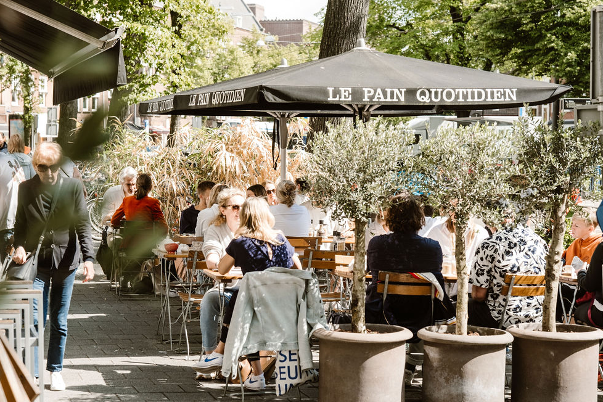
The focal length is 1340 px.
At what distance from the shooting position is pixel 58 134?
1.51m

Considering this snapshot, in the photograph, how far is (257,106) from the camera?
1517cm

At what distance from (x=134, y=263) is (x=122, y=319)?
1307 centimetres

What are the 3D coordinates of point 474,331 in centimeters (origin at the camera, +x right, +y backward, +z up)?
(122, -944, -92)

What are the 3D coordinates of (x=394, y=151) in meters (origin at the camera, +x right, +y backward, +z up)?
(0.63, -9.04, 0.33)

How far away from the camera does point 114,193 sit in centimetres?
476

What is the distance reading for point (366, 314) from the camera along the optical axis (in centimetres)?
1020

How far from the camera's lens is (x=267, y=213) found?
10.2m

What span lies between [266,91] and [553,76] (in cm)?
3433

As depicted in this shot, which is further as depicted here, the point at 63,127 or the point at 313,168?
the point at 313,168

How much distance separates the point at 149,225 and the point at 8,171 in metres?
12.2

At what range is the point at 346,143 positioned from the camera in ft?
29.7

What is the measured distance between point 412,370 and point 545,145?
2.27 m

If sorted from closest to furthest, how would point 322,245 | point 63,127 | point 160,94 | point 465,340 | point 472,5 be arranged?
1. point 63,127
2. point 465,340
3. point 322,245
4. point 160,94
5. point 472,5

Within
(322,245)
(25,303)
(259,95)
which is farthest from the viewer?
(322,245)

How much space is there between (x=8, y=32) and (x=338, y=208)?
22.3ft

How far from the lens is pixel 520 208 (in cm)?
913

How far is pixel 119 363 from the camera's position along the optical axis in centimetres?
1132

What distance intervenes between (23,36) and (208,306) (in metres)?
8.51

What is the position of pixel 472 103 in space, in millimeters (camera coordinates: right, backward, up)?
(1500, -11709, 851)

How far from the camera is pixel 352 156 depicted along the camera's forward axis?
8967 mm

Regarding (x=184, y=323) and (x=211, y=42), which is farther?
(x=211, y=42)

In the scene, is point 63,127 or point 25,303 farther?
point 25,303
